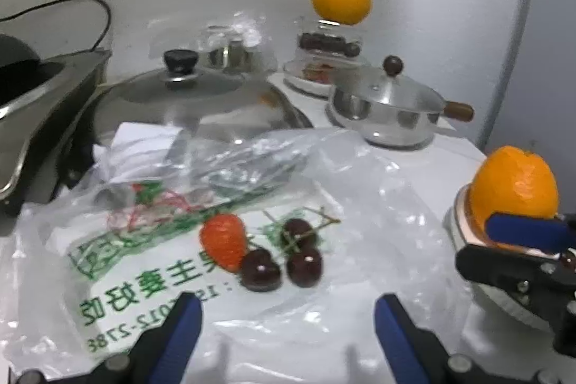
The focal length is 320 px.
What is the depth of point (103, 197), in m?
0.211
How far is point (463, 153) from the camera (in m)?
0.422
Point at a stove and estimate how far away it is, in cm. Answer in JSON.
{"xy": [42, 102], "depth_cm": 26.1}
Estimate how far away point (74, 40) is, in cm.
46.0
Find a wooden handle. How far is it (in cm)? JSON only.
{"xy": [459, 111], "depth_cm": 41.1}
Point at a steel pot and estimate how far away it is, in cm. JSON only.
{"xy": [394, 111], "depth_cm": 34.9}
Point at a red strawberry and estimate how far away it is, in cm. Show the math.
Position in the image: (221, 235)
Edges: (201, 227), (247, 251)
Size in the image = √((247 - 201)² + (251 - 227)²) = 52 px
True size ≈ 3.6 cm
Distance = focal length · true size / size in the image = 320 · 3.6 / 52 = 22.2 cm
